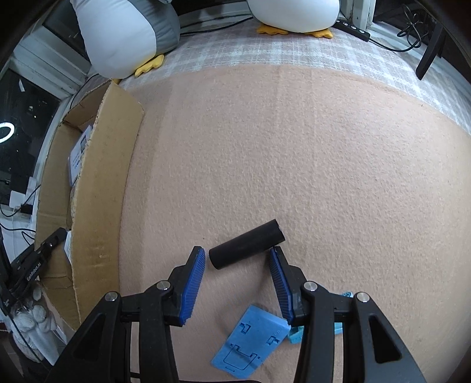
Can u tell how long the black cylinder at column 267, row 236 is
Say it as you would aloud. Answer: five centimetres
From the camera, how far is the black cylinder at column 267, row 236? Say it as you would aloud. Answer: twelve centimetres
